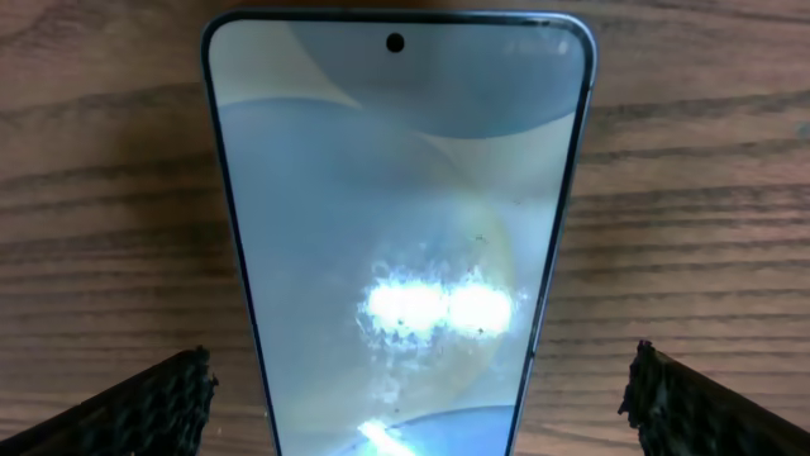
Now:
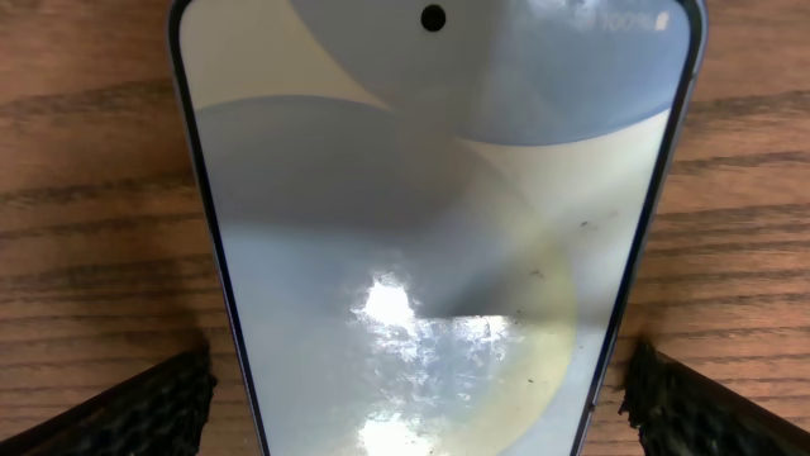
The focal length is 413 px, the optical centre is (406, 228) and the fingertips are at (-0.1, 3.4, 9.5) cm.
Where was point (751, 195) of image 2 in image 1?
[654, 182]
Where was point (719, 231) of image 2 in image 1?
[633, 210]
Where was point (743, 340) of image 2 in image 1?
[658, 302]
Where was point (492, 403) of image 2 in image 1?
[451, 349]
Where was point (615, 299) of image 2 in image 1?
[545, 261]
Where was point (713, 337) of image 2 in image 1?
[634, 300]
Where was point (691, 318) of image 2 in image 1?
[616, 284]
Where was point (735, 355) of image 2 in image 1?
[653, 317]
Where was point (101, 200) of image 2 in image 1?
[142, 176]
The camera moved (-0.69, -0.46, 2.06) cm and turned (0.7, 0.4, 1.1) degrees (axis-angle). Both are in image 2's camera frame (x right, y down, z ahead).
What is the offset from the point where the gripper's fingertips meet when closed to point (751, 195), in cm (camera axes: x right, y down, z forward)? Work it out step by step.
In image 1: (654, 182)
Lens distortion: small
Corrected for the turn = (654, 182) rotated by (-0.7, -0.4, -1.1) degrees = (649, 183)
Shift in x = 649 − 751 = -102 px
Pixels from centre = 649 − 406 = 243 px
Depth = (focal length × move right − pixels from centre × move ahead) / shift = (413 × (-0.69) − 243 × 2.06) / (-102) = (-284.97 − 500.58) / (-102) = -785.55 / (-102) = 7.7 cm
Right of the camera = (x − centre x) × depth / focal length = (751 − 406) × 7.7 / 413 = 6.4 cm
Down from the camera = (y − centre y) × depth / focal length = (195 − 228) × 7.7 / 413 = -0.6 cm
Offset = (right, down, depth) − fingertips = (6.4, -0.6, 7.7) − (-0.1, 3.4, 9.5) = (6.5, -4.0, -1.8) cm
Would closing now pinch that exact spot? no
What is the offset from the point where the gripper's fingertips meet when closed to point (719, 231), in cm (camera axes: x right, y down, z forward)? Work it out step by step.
In image 1: (633, 210)
Lens distortion: small
Corrected for the turn = (633, 210) rotated by (-0.7, -0.4, -1.1) degrees = (629, 211)
Shift in x = 629 − 719 = -90 px
Pixels from centre = 629 − 406 = 223 px
Depth = (focal length × move right − pixels from centre × move ahead) / shift = (413 × (-0.69) − 223 × 2.06) / (-90) = (-284.97 − 459.38) / (-90) = -744.35 / (-90) = 8.3 cm
Right of the camera = (x − centre x) × depth / focal length = (719 − 406) × 8.3 / 413 = 6.3 cm
Down from the camera = (y − centre y) × depth / focal length = (231 − 228) × 8.3 / 413 = 0.1 cm
Offset = (right, down, depth) − fingertips = (6.3, 0.1, 8.3) − (-0.1, 3.4, 9.5) = (6.4, -3.3, -1.2) cm
Would closing now pinch that exact spot? no
